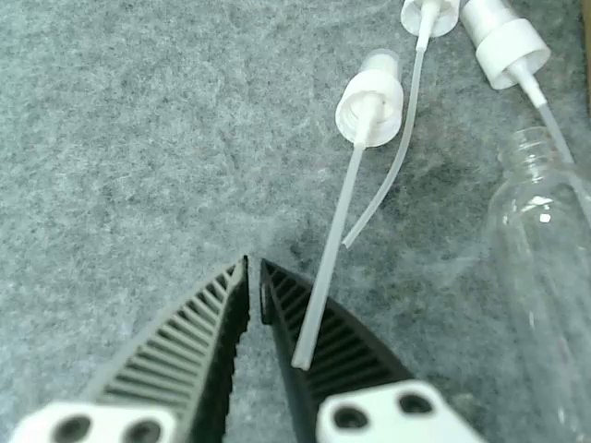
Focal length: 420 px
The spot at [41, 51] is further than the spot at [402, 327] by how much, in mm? About 28 millimetres
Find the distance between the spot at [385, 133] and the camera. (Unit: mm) About 145 millimetres
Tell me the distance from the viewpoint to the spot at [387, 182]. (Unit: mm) About 153 millimetres
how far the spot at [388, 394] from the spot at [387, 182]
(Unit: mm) About 91 millimetres
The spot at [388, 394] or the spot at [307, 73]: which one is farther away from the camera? The spot at [307, 73]
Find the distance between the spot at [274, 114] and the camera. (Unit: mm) About 160 millimetres
